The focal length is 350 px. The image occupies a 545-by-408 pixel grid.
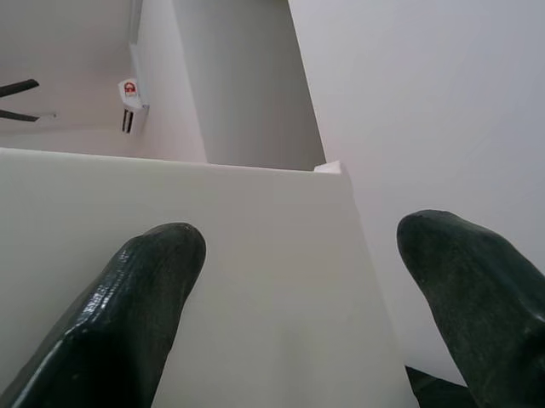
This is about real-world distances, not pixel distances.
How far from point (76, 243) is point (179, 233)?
0.03 meters

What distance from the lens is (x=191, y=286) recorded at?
0.09 metres

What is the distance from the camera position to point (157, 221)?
0.11 meters

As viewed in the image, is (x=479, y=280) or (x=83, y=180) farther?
(x=83, y=180)

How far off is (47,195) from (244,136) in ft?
2.66

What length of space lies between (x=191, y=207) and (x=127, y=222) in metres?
0.03

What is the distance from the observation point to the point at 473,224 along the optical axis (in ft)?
0.26

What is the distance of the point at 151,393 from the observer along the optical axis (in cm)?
6.8

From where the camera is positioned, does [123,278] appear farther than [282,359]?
No

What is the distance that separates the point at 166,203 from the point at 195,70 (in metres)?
0.98

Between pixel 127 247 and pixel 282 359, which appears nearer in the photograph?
pixel 127 247

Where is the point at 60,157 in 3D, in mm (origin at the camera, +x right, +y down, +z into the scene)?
(-59, -12, 95)

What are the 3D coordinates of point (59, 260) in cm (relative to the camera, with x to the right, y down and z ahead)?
(-5.1, 1.5, 8.2)

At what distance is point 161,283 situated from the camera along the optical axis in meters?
0.07

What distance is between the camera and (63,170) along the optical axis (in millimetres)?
94

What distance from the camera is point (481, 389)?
68mm

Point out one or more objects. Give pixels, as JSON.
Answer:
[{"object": "pale flat panel", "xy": [213, 280]}]

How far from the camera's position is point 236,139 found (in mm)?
902
